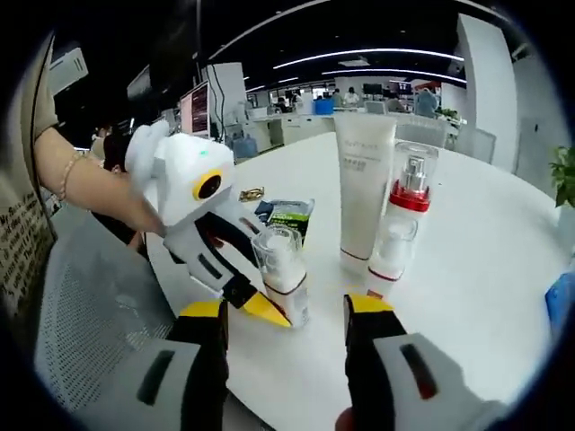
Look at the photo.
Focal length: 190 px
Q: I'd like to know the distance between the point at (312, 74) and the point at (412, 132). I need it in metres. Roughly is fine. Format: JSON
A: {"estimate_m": 4.9}
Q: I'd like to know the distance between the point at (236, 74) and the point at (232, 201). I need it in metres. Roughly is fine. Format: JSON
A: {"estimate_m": 4.8}
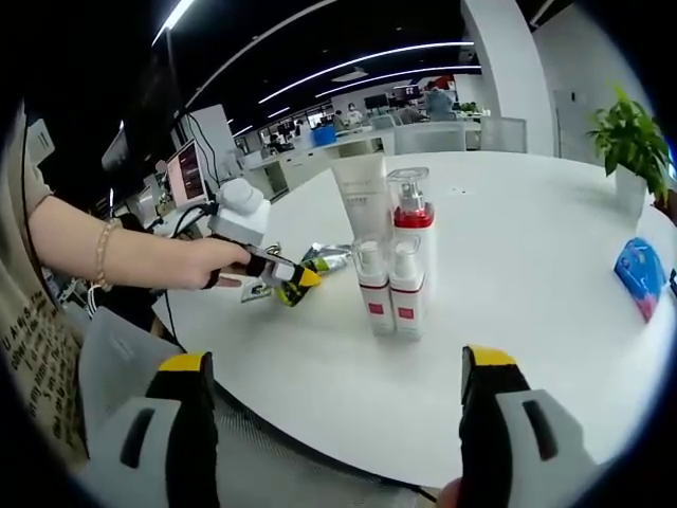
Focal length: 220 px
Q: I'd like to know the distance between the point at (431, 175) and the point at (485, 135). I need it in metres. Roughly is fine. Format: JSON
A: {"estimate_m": 1.3}
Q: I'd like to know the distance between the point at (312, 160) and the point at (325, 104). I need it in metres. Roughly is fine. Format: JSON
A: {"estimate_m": 3.3}
